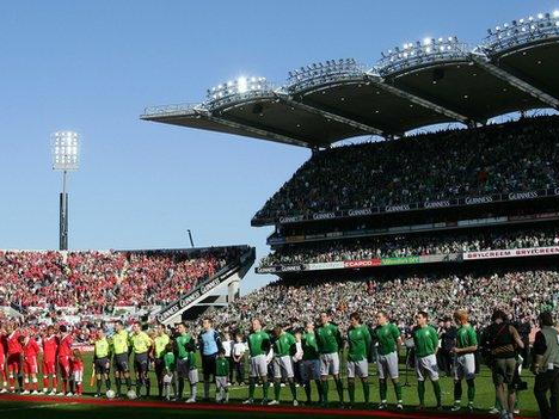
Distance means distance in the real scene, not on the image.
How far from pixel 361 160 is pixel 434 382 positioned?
46451 millimetres

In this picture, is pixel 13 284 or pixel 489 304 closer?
pixel 489 304

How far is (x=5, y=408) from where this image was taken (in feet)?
66.3

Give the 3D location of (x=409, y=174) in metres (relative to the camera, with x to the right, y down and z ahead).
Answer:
(7.86, -2.10, 58.84)

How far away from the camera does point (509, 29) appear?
4420 centimetres

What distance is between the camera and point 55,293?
59106 millimetres

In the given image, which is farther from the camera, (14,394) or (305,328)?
(14,394)

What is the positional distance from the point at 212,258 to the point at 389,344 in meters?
48.0

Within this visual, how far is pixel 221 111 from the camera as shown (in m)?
56.2

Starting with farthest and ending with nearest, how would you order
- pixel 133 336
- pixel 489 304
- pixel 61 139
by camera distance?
pixel 61 139 → pixel 489 304 → pixel 133 336

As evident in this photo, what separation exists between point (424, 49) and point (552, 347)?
115 ft

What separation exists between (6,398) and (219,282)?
40.0 m

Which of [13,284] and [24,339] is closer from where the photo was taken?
[24,339]

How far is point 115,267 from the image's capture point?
64648 millimetres

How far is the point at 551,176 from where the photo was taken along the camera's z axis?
51178mm

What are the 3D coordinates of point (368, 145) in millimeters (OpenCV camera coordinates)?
(5948, -4312, 64835)

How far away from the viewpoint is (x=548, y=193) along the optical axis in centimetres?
5024

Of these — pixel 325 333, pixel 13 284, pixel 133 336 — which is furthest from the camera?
pixel 13 284

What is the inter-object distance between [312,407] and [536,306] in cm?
2920

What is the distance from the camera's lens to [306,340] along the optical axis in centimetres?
1955

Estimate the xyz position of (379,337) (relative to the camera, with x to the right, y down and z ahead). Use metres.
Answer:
(1.88, 2.41, 18.30)

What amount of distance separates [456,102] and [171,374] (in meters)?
36.3

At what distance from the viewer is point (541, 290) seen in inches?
1876
